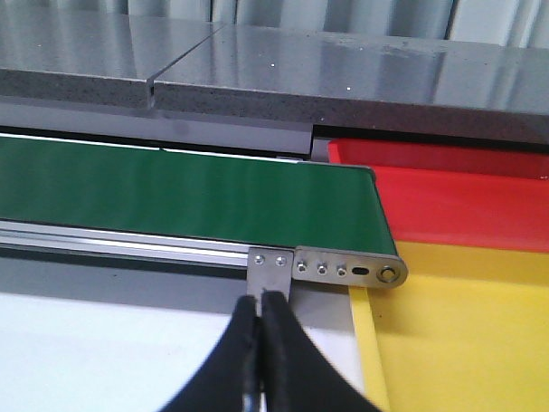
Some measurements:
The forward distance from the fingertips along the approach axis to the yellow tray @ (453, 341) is 18 centimetres.
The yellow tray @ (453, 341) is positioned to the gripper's right.
